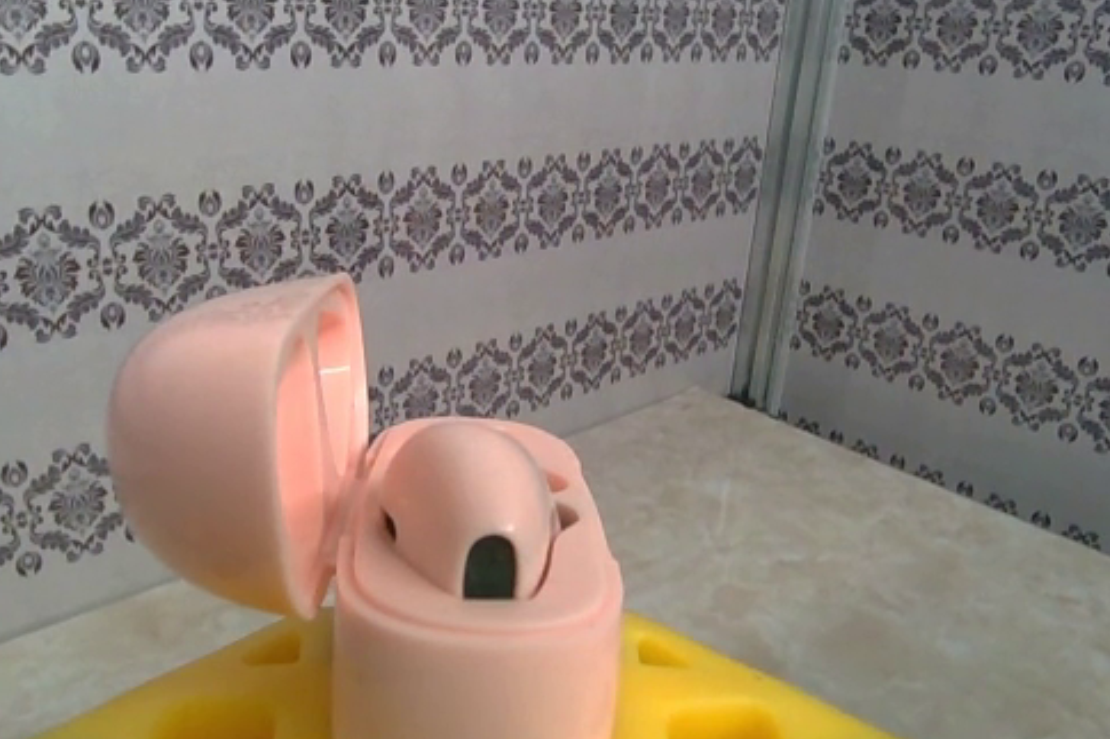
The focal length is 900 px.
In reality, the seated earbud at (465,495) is 13 mm wide.
